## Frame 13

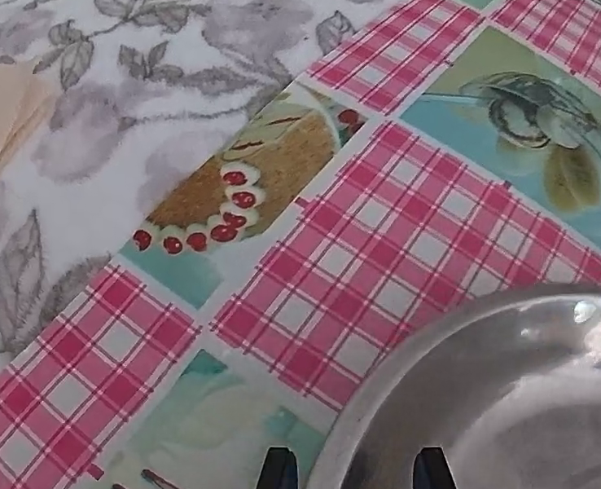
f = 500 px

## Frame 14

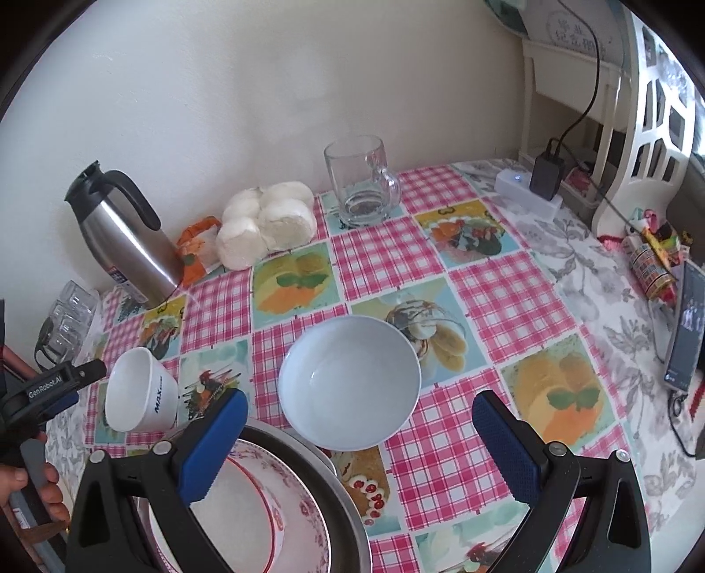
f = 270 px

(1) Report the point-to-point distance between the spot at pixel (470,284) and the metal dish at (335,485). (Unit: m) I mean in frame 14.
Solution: 0.249
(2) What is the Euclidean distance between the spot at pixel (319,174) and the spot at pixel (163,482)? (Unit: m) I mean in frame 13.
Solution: 0.131
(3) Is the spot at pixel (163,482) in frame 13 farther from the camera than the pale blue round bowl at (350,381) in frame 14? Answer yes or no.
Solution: No.
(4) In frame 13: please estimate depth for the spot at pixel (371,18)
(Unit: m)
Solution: 0.267
